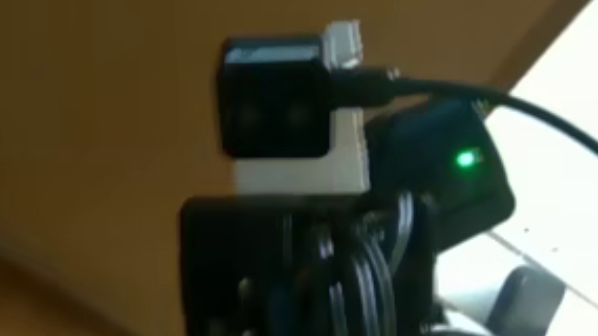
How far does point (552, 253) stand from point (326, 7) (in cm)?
195.1

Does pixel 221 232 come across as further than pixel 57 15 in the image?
No

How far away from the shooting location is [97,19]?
836mm

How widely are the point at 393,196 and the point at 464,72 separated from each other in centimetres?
65.1

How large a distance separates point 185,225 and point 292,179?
0.155ft

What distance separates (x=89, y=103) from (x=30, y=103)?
7.8 centimetres

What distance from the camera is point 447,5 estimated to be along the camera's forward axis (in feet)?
2.851

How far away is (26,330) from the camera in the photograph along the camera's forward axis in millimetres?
808

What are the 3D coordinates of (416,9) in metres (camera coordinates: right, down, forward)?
(0.138, -0.192, 0.868)

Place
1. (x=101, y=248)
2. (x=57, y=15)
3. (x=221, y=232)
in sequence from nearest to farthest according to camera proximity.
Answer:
(x=221, y=232), (x=57, y=15), (x=101, y=248)

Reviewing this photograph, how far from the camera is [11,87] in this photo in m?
0.848

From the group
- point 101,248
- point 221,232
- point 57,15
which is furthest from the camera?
point 101,248

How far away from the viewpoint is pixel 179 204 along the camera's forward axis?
0.914m

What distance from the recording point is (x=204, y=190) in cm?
91.1

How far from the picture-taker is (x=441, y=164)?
34.5 centimetres

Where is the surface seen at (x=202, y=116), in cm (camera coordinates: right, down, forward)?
(-12.8, -6.7, 88.3)

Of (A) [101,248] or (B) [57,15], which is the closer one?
(B) [57,15]

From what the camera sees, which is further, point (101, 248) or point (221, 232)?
point (101, 248)

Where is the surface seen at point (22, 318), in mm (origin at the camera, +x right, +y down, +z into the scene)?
(-354, 192, 824)

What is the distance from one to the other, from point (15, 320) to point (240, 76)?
2.277ft

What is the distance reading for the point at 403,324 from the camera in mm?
282

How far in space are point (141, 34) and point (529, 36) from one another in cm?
47.9

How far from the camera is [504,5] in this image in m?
0.874
